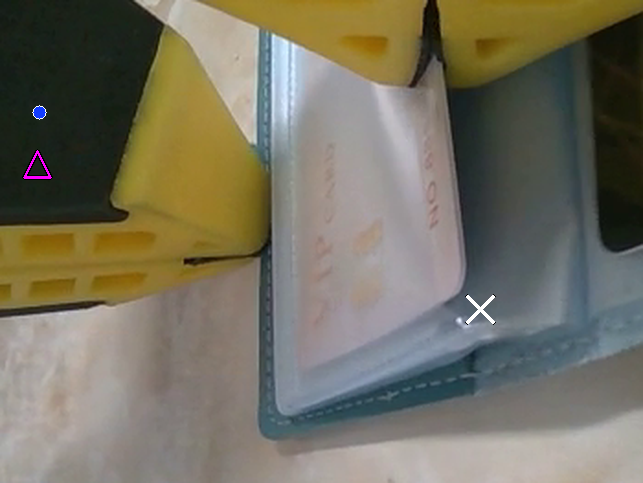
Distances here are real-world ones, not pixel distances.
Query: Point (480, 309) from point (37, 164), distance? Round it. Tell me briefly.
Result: Estimated: 7 cm.
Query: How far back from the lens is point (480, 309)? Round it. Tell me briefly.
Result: Around 8 cm.
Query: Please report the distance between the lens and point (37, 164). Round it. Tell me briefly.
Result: Looks like 12 cm.
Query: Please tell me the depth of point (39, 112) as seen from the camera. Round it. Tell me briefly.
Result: 12 cm or so.
